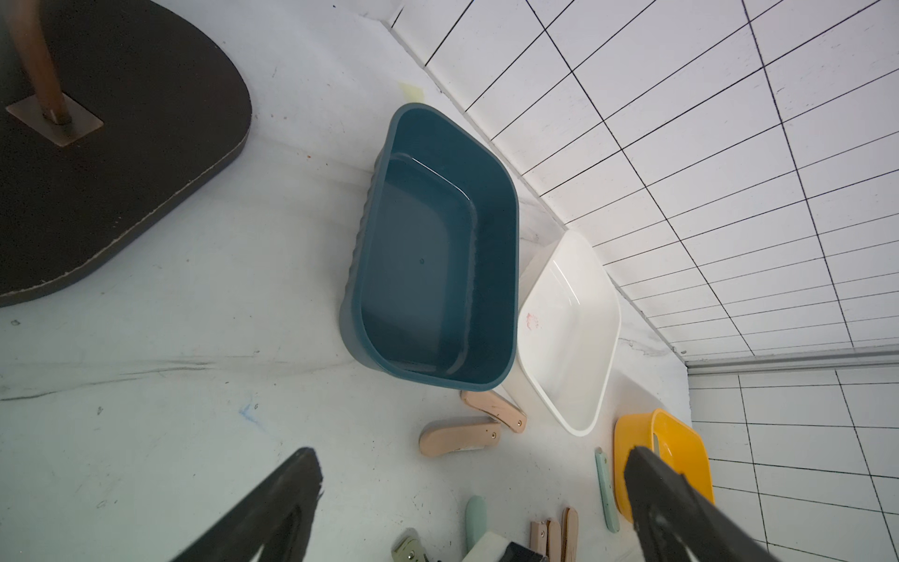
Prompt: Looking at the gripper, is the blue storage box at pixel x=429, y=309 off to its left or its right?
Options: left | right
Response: left

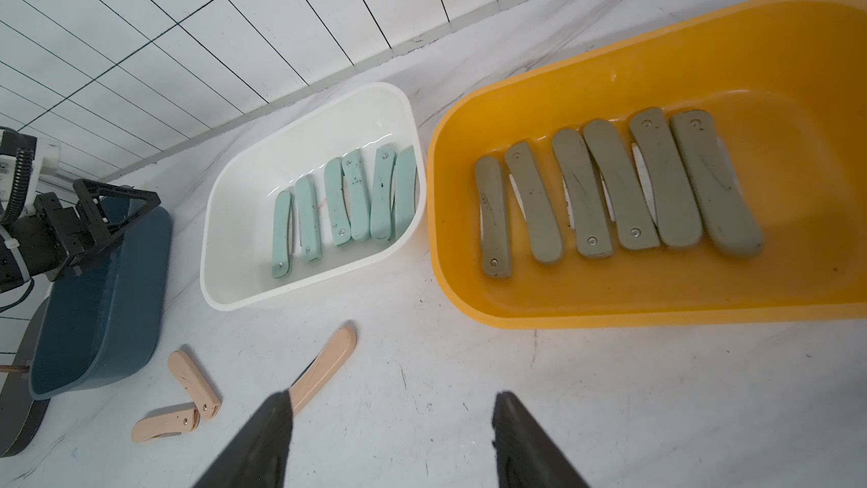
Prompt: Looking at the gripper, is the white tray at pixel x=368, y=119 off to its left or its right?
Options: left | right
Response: left

